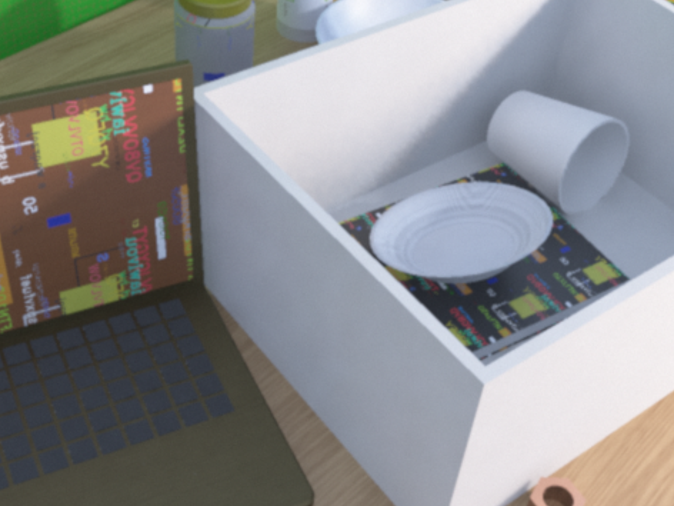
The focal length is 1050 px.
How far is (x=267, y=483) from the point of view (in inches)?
26.84

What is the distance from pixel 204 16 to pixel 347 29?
0.619 feet

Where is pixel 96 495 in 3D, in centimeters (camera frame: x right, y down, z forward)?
(-15.1, 15.2, 66.5)

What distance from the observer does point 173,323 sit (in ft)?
2.52

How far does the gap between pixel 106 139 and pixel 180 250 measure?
0.385 feet

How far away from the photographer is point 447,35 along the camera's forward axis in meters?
0.84

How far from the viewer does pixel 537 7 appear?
89.2 centimetres

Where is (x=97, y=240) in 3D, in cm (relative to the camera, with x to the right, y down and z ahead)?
(-16.7, -0.9, 73.2)

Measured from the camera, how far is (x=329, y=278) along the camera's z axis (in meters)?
0.65

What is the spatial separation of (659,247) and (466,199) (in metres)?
0.17

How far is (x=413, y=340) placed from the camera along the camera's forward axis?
593mm

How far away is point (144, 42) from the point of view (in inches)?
41.18

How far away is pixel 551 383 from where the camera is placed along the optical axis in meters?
0.61

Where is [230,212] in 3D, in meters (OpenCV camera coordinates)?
(-0.074, -0.028, 0.728)

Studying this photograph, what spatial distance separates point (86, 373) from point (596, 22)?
523mm

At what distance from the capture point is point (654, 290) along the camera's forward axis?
62.5cm
